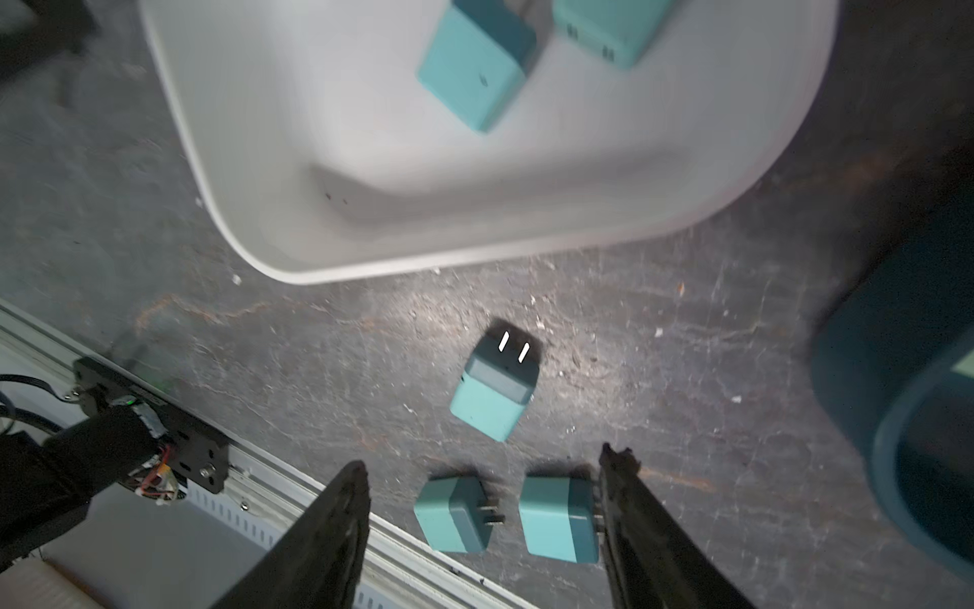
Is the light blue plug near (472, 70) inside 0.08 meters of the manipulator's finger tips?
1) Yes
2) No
2)
